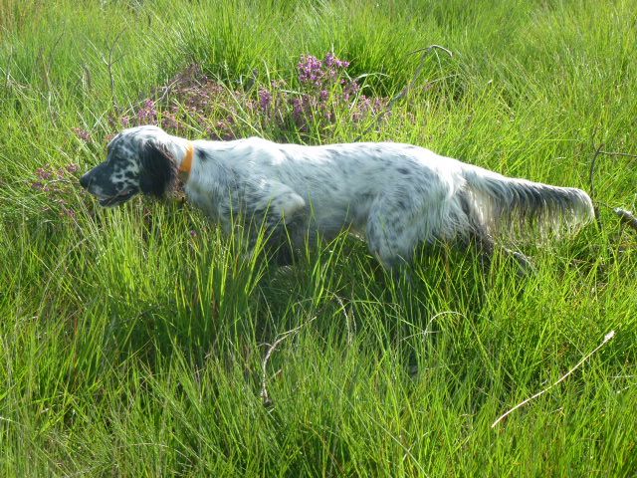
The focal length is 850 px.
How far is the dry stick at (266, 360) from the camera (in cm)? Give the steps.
Opposite edges: (314, 315), (266, 407)
True size: about 33.8 cm
Size in the image = sqrt((314 - 266)^2 + (407 - 315)^2) = 104 px
Depth = focal length * true size / size in the image = 850 * 33.8 / 104 = 276.2 cm
